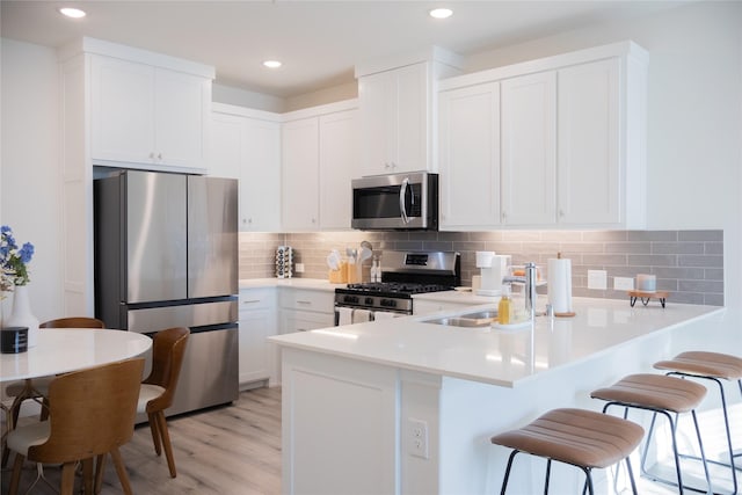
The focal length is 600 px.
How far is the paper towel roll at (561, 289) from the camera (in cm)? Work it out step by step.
Edge pixels: (558, 257), (560, 314)
Actual size ~ 29.2 cm
Size in the image = sqrt((560 - 558)**2 + (314 - 257)**2) = 57 px
Distance from the camera = focal length * actual size / size in the image = 600 * 29.2 / 57 = 307.4 cm
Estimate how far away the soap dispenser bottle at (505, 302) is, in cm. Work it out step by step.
Edge pixels: (505, 284), (503, 325)
Actual size ~ 17.9 cm
Size in the image = sqrt((505 - 503)**2 + (325 - 284)**2) = 41 px
Distance from the camera = focal length * actual size / size in the image = 600 * 17.9 / 41 = 262.0 cm
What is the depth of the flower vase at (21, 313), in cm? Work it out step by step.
Edge pixels: (14, 286), (31, 347)
Actual size ~ 30.1 cm
Size in the image = sqrt((31 - 14)**2 + (347 - 286)**2) = 63 px
Distance from the camera = focal length * actual size / size in the image = 600 * 30.1 / 63 = 286.7 cm
